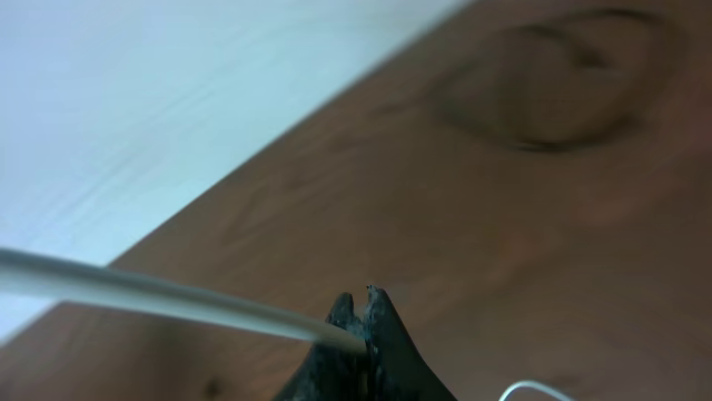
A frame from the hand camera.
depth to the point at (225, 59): 44.0 centimeters
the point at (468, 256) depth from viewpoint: 40.6 centimeters
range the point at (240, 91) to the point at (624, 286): 49.1 centimeters
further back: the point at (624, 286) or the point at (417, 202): The point at (417, 202)
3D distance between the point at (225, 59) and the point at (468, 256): 37.3 centimeters
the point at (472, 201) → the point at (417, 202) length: 6.6 centimeters
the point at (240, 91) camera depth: 48.8 centimeters
